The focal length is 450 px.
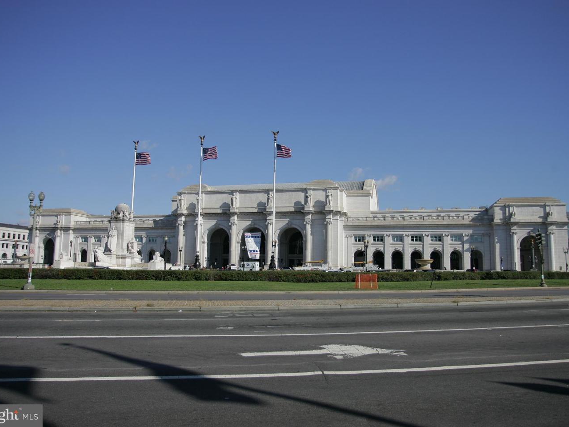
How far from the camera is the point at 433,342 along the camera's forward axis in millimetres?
10805

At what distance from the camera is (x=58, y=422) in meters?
5.61

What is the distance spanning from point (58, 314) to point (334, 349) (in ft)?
36.7

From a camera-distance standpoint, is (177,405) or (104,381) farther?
(104,381)

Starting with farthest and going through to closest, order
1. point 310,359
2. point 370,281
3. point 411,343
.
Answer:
point 370,281 → point 411,343 → point 310,359

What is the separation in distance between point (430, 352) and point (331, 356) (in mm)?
2204

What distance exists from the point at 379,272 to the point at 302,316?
36.9 metres

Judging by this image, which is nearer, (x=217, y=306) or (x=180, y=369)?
(x=180, y=369)

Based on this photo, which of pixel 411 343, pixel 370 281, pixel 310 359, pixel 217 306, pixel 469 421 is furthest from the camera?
pixel 370 281

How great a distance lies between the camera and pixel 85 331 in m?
12.4

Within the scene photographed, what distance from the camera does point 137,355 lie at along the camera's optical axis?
9303 mm

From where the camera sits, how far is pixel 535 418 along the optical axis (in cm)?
573

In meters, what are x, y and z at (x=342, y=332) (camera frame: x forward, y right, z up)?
(12.22, 1.56, -3.23)

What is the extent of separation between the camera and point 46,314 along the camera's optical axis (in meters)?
16.2

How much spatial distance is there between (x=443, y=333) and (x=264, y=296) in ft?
45.1

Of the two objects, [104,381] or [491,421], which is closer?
[491,421]

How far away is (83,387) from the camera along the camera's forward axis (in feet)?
23.0

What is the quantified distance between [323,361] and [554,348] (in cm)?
544

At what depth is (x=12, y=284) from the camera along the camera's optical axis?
33083mm

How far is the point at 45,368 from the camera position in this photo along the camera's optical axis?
816cm

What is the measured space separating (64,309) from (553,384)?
1621 centimetres

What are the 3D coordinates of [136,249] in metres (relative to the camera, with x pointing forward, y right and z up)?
(57.69, -18.72, -4.61)

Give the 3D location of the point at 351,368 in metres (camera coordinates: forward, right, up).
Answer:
(8.19, 1.22, -2.82)
